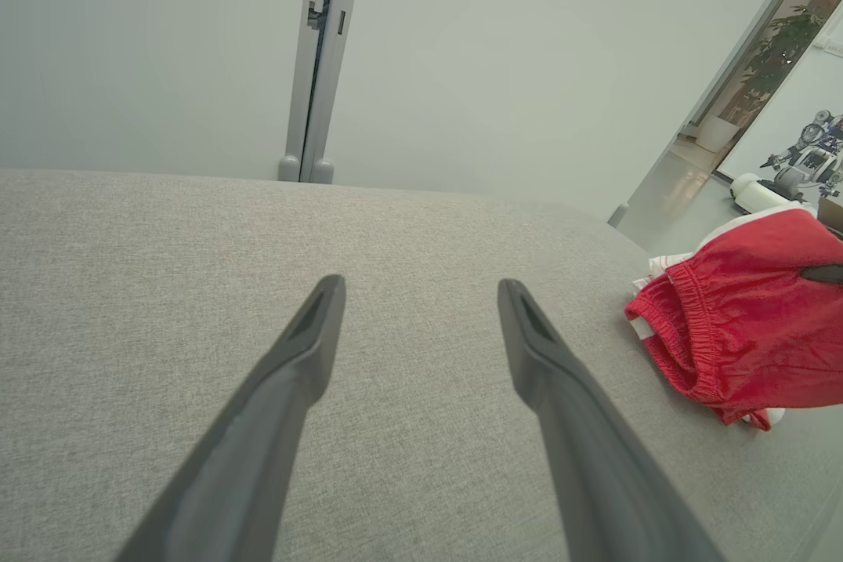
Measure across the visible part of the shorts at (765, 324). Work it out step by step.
True span ≈ 15.4 cm
Endpoints: (709, 234), (817, 407)
Apparent span = √((817 − 709)² + (407 − 234)²) = 204 px
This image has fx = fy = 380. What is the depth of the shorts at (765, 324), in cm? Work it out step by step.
Distance from the camera = focal length × true span / apparent span = 380 × 15.4 / 204 = 28.7 cm
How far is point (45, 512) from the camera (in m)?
0.145
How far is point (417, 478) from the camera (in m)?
0.204
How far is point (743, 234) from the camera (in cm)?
30.8
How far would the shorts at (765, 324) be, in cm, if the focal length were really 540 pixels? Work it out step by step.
Distance from the camera = focal length × true span / apparent span = 540 × 15.4 / 204 = 40.8 cm
